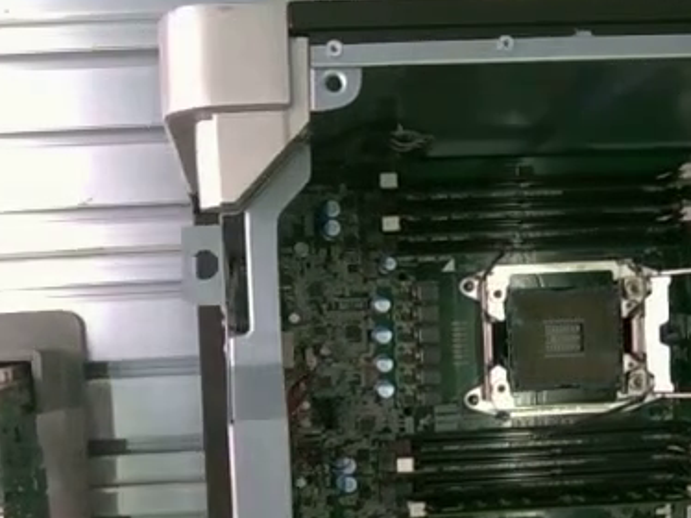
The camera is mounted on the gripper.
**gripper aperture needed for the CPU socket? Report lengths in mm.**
81 millimetres

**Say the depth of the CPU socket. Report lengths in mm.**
360 millimetres

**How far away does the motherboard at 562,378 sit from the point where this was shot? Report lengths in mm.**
361 millimetres

